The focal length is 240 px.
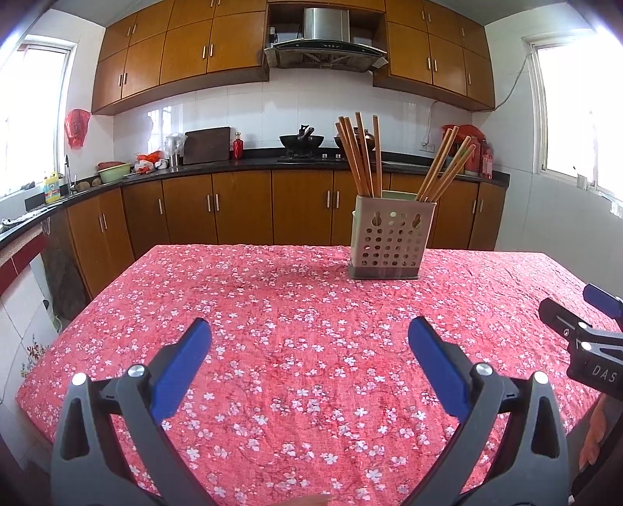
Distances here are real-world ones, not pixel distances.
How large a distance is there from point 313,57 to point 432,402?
1981 mm

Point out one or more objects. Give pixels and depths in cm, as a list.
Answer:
- chopstick holder (391,238): 37.5 cm

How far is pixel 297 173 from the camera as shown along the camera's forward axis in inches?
55.28

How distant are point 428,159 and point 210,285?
2.251m

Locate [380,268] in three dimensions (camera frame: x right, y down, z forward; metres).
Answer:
(0.121, 0.025, 0.401)

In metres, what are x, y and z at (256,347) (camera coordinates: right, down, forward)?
(-0.062, 0.108, 0.256)

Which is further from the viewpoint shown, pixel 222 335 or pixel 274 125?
pixel 274 125

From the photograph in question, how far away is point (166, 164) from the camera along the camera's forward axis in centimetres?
171.4

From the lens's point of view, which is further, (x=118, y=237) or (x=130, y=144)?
(x=130, y=144)

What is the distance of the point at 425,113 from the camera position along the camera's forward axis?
5.825ft

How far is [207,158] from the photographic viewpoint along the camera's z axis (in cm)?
175.6

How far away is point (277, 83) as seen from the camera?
5.324 feet

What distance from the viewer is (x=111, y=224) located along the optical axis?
122.5 centimetres

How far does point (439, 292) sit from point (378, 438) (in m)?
0.284

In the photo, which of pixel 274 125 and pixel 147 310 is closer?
pixel 147 310

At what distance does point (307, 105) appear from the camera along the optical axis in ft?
5.649

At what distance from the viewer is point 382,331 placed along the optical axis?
285 mm

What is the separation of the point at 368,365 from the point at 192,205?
1.521 m
